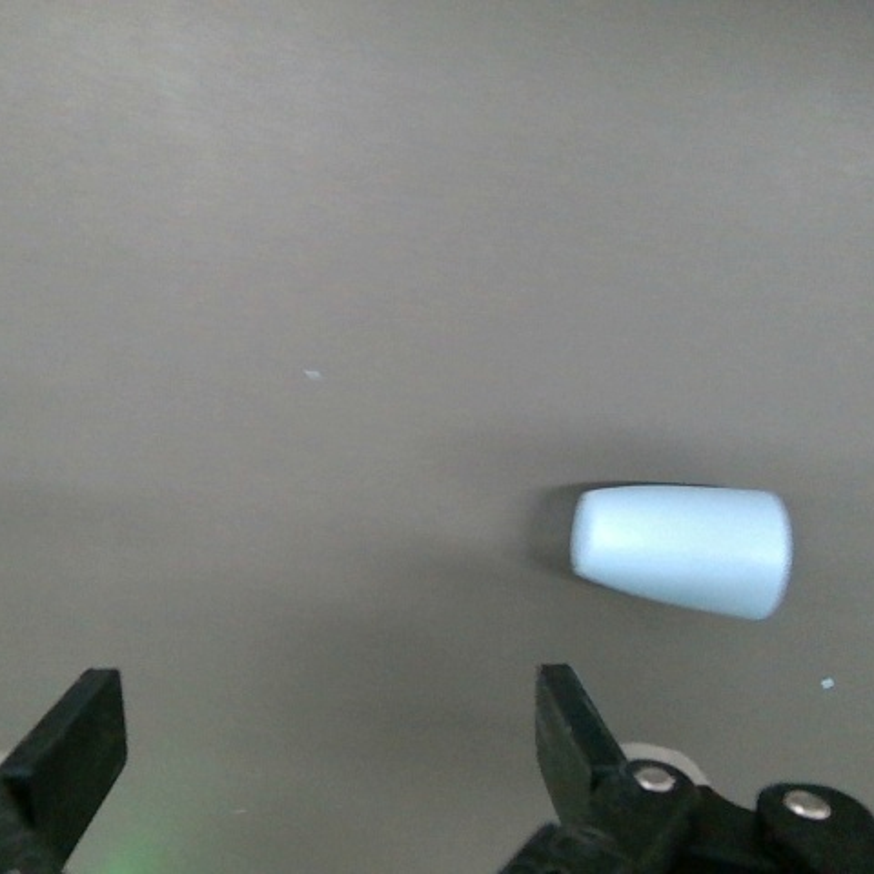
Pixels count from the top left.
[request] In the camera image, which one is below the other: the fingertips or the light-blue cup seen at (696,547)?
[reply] the fingertips
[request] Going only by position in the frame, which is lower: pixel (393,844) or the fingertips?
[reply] pixel (393,844)
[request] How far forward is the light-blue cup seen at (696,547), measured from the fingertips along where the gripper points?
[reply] 0.231 metres
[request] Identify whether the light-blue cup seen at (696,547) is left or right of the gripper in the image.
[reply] right
